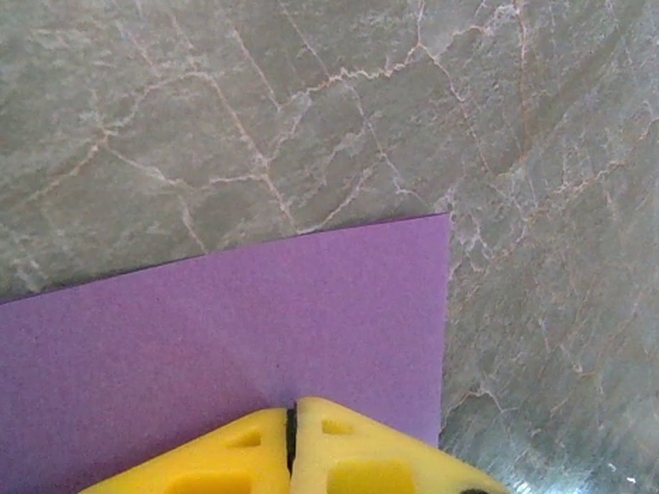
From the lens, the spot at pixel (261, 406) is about nine centimetres away.
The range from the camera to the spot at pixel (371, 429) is eight centimetres.
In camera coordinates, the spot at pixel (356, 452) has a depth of seven centimetres.
